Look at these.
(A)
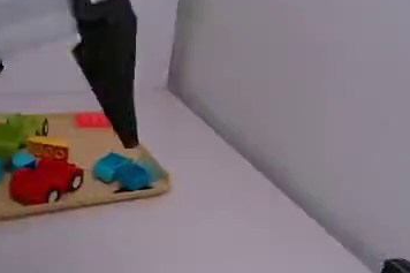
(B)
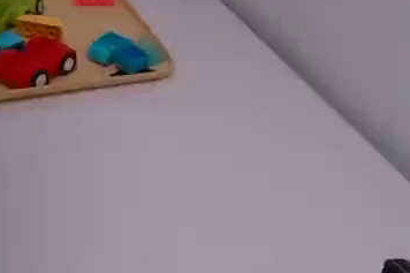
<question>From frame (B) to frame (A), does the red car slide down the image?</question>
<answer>Yes.</answer>
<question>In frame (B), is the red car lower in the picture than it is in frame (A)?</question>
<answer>No.</answer>
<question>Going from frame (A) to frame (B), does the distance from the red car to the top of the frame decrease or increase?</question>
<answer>Decrease.</answer>
